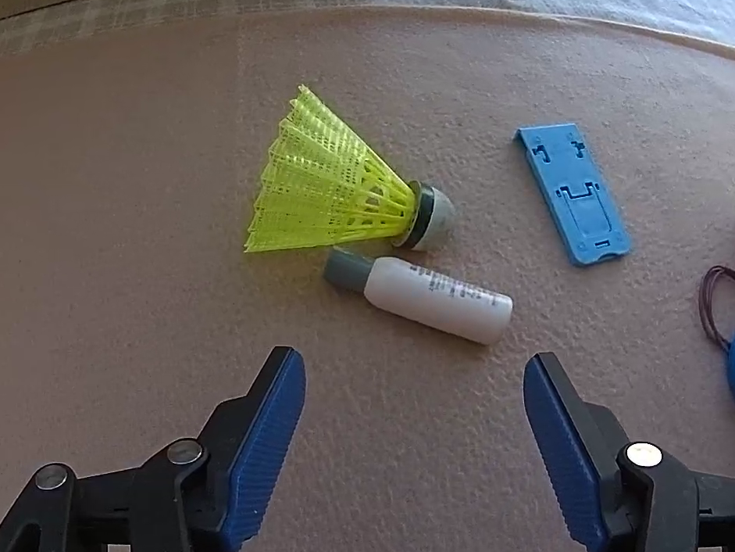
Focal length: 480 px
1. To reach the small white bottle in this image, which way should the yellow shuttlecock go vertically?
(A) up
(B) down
(B)
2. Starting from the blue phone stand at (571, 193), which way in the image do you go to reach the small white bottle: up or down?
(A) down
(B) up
(A)
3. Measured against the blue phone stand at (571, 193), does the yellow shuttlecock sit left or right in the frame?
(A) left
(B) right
(A)
